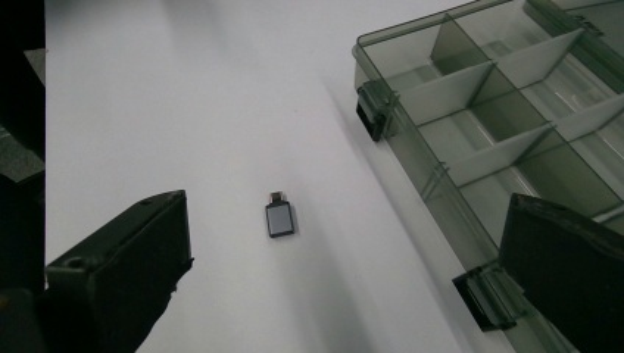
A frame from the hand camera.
(1) Tell me the distance between the camera and the point at (442,336). I need it in metres.
Solution: 0.155
(2) The point at (277,149) farther than the point at (537,138) by in metres?
Solution: 0.044
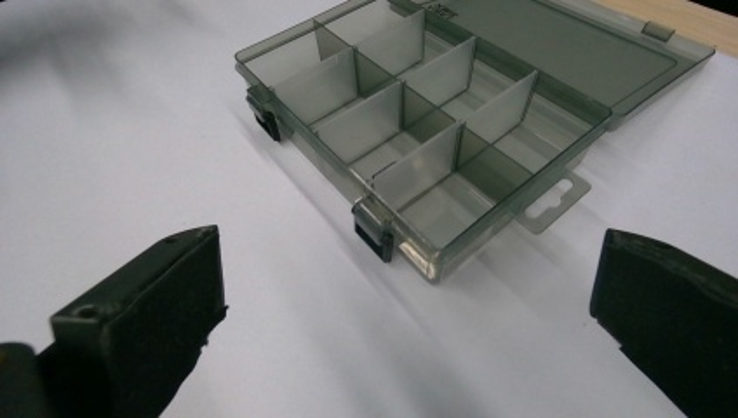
(3) Tell me the distance between the camera and the point at (319,258). I need it in metres.
Solution: 0.208
(4) The point at (148,42) farther than the point at (590,56) by in metres?
Solution: 0.076
